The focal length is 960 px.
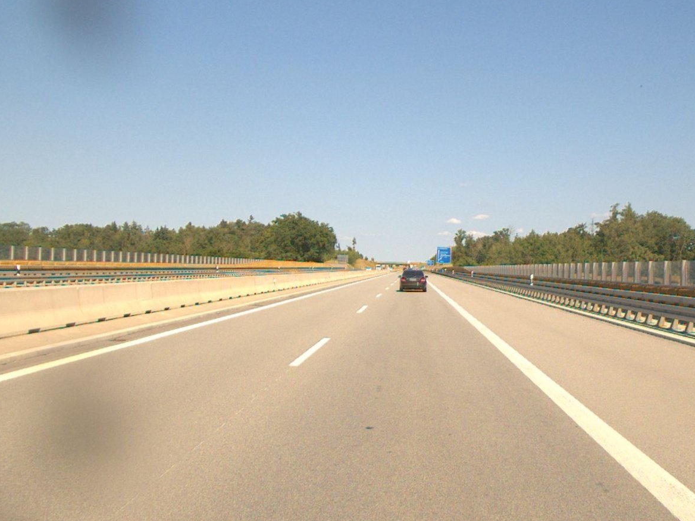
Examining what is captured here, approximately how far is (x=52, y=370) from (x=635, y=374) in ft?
28.5

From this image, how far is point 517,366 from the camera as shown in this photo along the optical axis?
15080 mm

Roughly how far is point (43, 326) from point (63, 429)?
34.8 ft

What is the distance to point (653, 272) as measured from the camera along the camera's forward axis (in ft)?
103

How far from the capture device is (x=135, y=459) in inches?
315

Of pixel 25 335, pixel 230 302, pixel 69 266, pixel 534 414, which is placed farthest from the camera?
pixel 69 266

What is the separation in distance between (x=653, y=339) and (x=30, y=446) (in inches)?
581

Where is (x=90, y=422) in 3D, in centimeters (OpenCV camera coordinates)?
(-255, 155, 987)

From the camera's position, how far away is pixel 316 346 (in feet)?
62.2

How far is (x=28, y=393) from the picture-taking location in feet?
40.0

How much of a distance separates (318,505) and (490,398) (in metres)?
5.38

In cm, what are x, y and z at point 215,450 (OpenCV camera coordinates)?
(-112, 156, 837)

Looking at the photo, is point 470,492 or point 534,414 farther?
point 534,414

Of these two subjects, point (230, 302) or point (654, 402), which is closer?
point (654, 402)

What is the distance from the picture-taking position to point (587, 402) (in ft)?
36.1

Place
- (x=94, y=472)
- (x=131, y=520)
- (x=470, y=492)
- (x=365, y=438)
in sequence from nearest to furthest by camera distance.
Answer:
(x=131, y=520) → (x=470, y=492) → (x=94, y=472) → (x=365, y=438)

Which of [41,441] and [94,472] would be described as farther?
[41,441]

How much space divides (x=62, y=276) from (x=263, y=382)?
4895cm

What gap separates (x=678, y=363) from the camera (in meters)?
15.4

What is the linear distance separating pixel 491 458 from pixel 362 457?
41.9 inches

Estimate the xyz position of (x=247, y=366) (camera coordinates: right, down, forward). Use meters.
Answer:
(-1.57, 1.59, 15.38)

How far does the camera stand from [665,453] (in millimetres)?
7876

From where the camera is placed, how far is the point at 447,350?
1817cm
